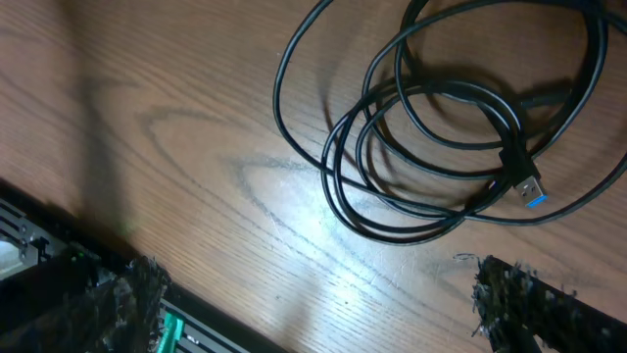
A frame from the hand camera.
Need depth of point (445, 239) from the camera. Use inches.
9.8 inches
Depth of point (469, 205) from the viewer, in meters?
0.236 meters
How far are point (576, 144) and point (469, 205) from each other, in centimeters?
7.6 centimeters
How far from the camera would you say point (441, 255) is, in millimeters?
251 millimeters
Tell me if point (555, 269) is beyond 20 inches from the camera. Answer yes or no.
no
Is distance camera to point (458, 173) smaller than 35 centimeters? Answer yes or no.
yes
